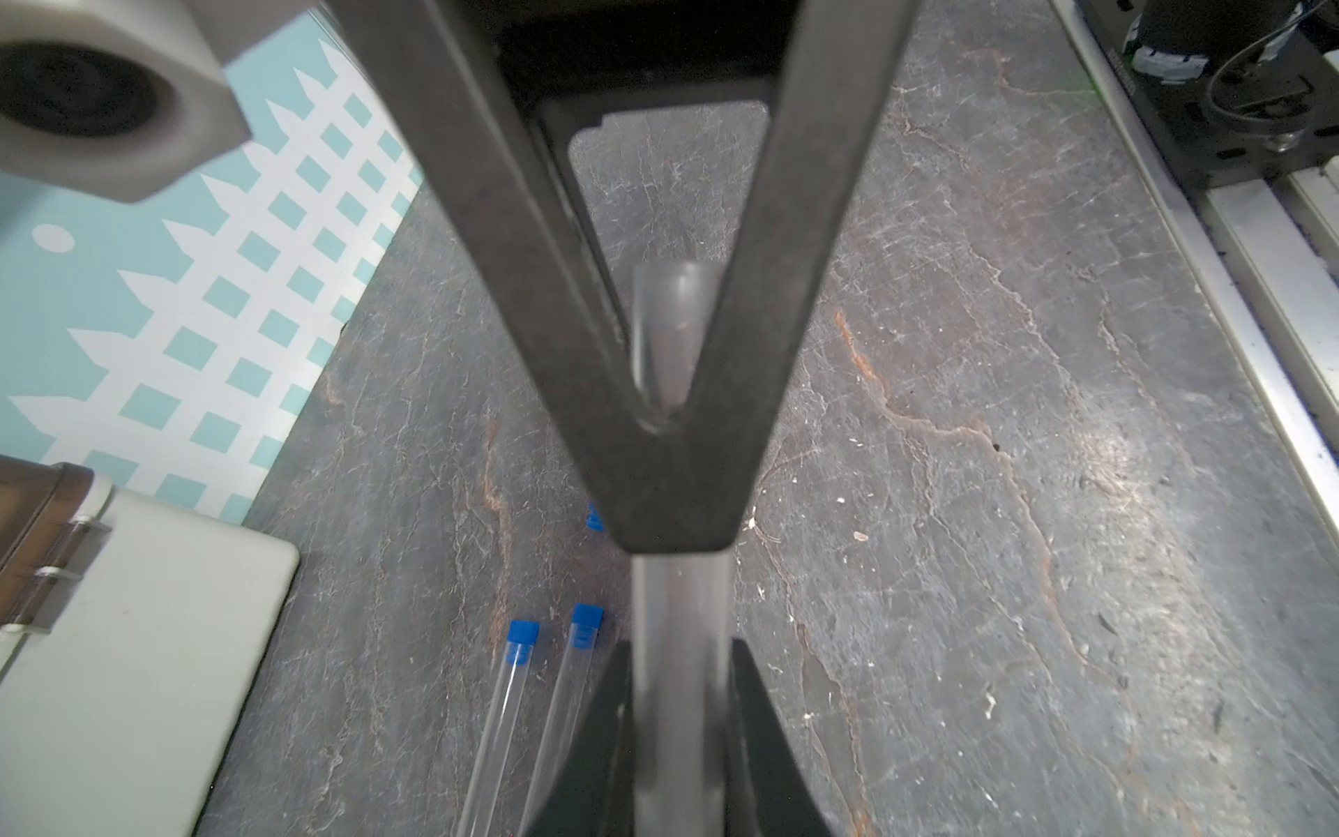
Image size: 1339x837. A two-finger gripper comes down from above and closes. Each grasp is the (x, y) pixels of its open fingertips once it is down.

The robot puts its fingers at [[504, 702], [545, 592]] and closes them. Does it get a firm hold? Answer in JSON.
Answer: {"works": true}

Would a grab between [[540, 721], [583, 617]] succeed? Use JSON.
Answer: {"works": false, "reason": "misses"}

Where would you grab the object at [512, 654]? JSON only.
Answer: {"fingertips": [[504, 632], [547, 658]]}

